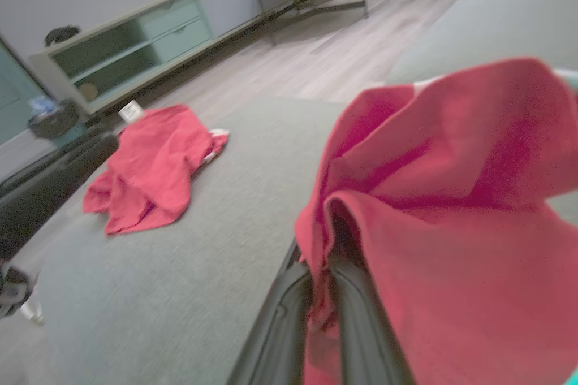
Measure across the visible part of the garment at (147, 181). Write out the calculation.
Actual size ≈ 21.7 cm
Endpoints: (116, 233), (190, 110)
Size in the image = √((190 − 116)² + (233 − 110)²) = 144 px
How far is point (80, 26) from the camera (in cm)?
164.0
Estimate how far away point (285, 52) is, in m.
1.93
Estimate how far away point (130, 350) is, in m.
0.24
